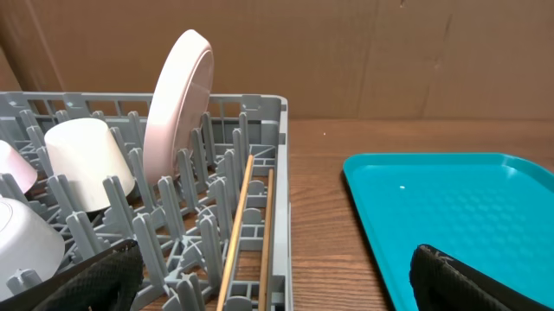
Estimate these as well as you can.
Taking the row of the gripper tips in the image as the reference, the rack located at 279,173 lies above it.
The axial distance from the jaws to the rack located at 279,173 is 5.7 in.
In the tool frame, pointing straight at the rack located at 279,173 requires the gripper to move down.
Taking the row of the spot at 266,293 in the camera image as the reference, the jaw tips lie above it.
